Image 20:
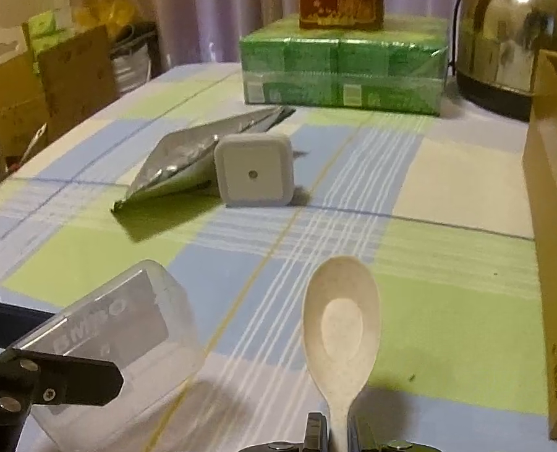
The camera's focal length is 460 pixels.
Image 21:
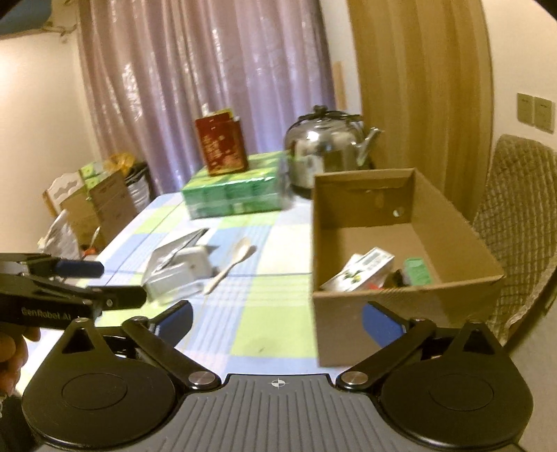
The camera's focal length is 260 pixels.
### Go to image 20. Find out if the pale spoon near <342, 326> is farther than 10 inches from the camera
No.

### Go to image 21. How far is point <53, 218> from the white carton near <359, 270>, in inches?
About 65 inches.

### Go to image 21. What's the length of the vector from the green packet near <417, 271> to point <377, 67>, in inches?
About 24 inches.

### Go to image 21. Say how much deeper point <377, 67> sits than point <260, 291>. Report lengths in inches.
About 6 inches.

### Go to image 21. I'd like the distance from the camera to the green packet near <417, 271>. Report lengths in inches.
About 13 inches.

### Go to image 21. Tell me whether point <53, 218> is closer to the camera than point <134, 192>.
Yes.

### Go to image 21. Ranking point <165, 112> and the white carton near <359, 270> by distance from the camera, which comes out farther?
Point <165, 112>.

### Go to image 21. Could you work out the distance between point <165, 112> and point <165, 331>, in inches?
About 69 inches.

